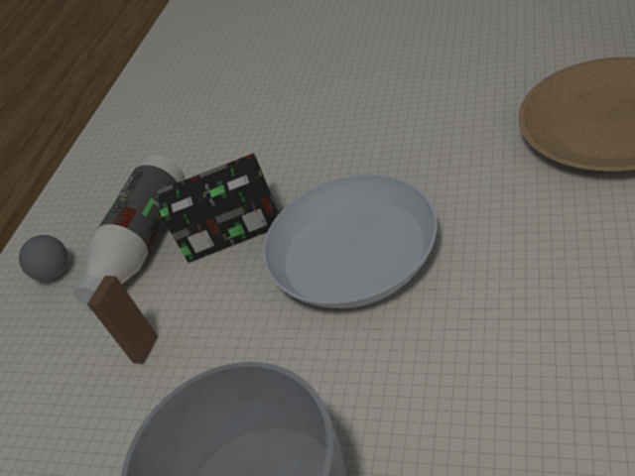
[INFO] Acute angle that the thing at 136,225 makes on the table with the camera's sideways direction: 76°
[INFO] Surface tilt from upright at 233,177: 90°
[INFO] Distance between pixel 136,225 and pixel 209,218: 70 millimeters
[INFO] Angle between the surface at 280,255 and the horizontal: 55°
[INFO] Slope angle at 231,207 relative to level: 90°
